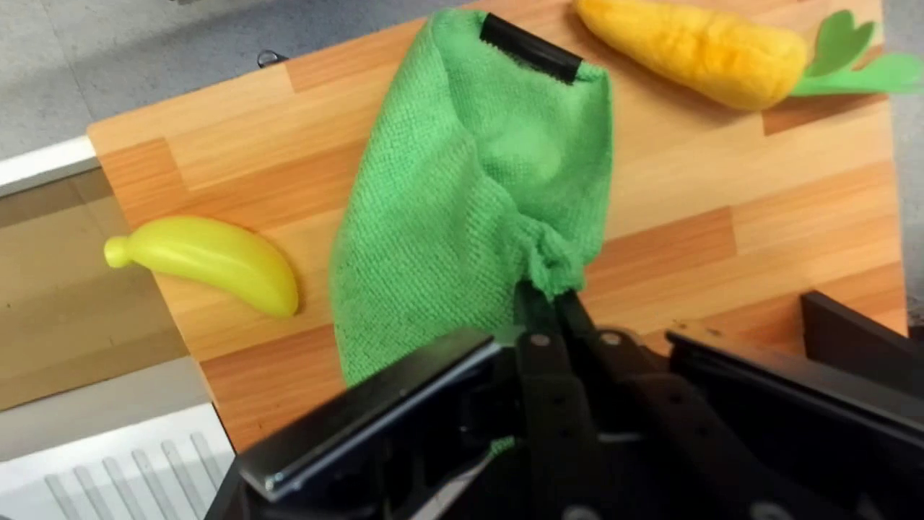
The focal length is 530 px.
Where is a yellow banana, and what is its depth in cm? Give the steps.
Location: (209, 260)
Opposite edges: (200, 282), (218, 221)
Span in the image = √((218 - 200)² + (282 - 221)²) = 64 px
Real span ≈ 3.2 cm
Depth = focal length · real span / span in the image = 530 · 3.2 / 64 = 26.5 cm
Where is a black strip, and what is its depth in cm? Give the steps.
Location: (530, 46)
Opposite edges: (480, 26), (578, 73)
Span in the image = √((578 - 480)² + (73 - 26)²) = 109 px
Real span ≈ 4.8 cm
Depth = focal length · real span / span in the image = 530 · 4.8 / 109 = 23.3 cm
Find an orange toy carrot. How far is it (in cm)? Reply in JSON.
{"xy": [699, 50], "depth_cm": 23.4}
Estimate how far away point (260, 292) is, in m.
0.273
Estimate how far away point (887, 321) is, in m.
0.300
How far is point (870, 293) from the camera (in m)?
0.295
